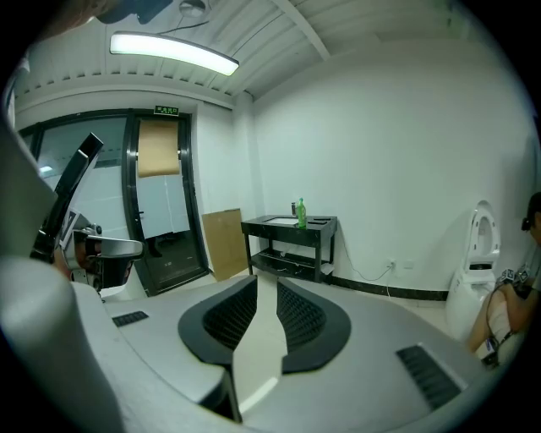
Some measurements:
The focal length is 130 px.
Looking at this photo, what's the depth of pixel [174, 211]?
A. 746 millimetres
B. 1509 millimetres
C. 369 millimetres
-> B. 1509 millimetres
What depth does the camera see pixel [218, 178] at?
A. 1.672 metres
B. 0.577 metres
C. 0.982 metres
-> A. 1.672 metres
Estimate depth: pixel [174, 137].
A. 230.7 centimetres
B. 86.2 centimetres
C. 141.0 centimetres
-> C. 141.0 centimetres
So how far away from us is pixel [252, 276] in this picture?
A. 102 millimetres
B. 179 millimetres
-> A. 102 millimetres
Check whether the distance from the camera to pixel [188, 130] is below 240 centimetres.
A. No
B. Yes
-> B. Yes
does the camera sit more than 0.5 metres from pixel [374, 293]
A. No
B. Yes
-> B. Yes
